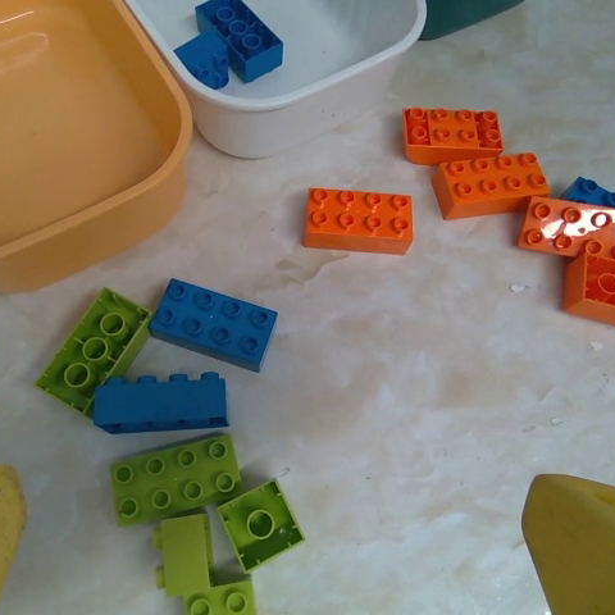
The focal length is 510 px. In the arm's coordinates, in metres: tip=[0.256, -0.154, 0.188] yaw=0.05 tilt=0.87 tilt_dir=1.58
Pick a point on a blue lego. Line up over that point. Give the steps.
Blue lego: at (229, 329)
Going straight down, the gripper lands at: (258, 518)
Error right in the image ≈ -0.016 m
Error up in the image ≈ 0.095 m
Image right, in the arm's axes = (cos(yaw), sin(yaw)) = (cos(0.05), sin(0.05)) = (0.999, 0.050)
Image up, in the arm's axes = (-sin(yaw), cos(yaw)) = (-0.050, 0.999)
Move = error right × image right + error up × image up = -0.016 × (0.999, 0.050) + 0.095 × (-0.050, 0.999) = (-0.021, 0.094) m
New position = tip + move = (0.256, -0.154) + (-0.021, 0.094) = (0.235, -0.060) m
Length of the move = √((-0.021)² + 0.094²) = 0.096 m
Lined up before the move (within 0.02 m)? 0.096 ≥ 0.02, so no
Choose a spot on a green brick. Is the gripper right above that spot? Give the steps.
Green brick: at (109, 336)
Going straight down, the gripper lands at: (258, 518)
Error right in the image ≈ -0.081 m
Error up in the image ≈ 0.090 m
Image right, in the arm's axes = (cos(yaw), sin(yaw)) = (cos(0.05), sin(0.05)) = (0.999, 0.050)
Image up, in the arm's axes = (-sin(yaw), cos(yaw)) = (-0.050, 0.999)
Move = error right × image right + error up × image up = -0.081 × (0.999, 0.050) + 0.090 × (-0.050, 0.999) = (-0.085, 0.086) m
New position = tip + move = (0.256, -0.154) + (-0.085, 0.086) = (0.171, -0.068) m
Length of the move = √((-0.085)² + 0.086²) = 0.121 m
Lined up (within 0.02 m)? 0.121 ≥ 0.02, so no
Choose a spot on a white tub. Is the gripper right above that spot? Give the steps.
White tub: at (346, 45)
Going straight down, the gripper lands at: (258, 518)
Error right in the image ≈ 0.061 m
Error up in the image ≈ 0.324 m
Image right, in the arm's axes = (cos(yaw), sin(yaw)) = (cos(0.05), sin(0.05)) = (0.999, 0.050)
Image up, in the arm's axes = (-sin(yaw), cos(yaw)) = (-0.050, 0.999)
Move = error right × image right + error up × image up = 0.061 × (0.999, 0.050) + 0.324 × (-0.050, 0.999) = (0.045, 0.327) m
New position = tip + move = (0.256, -0.154) + (0.045, 0.327) = (0.301, 0.173) m
Length of the move = √(0.045² + 0.327²) = 0.330 m
Lined up (within 0.02 m)? 0.330 ≥ 0.02, so no
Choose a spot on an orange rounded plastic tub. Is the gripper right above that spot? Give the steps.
Orange rounded plastic tub: at (30, 121)
Going straight down, the gripper lands at: (258, 518)
Error right in the image ≈ -0.160 m
Error up in the image ≈ 0.251 m
Image right, in the arm's axes = (cos(yaw), sin(yaw)) = (cos(0.05), sin(0.05)) = (0.999, 0.050)
Image up, in the arm's axes = (-sin(yaw), cos(yaw)) = (-0.050, 0.999)
Move = error right × image right + error up × image up = -0.160 × (0.999, 0.050) + 0.251 × (-0.050, 0.999) = (-0.172, 0.243) m
New position = tip + move = (0.256, -0.154) + (-0.172, 0.243) = (0.084, 0.089) m
Length of the move = √((-0.172)² + 0.243²) = 0.298 m
Lined up (within 0.02 m)? 0.298 ≥ 0.02, so no
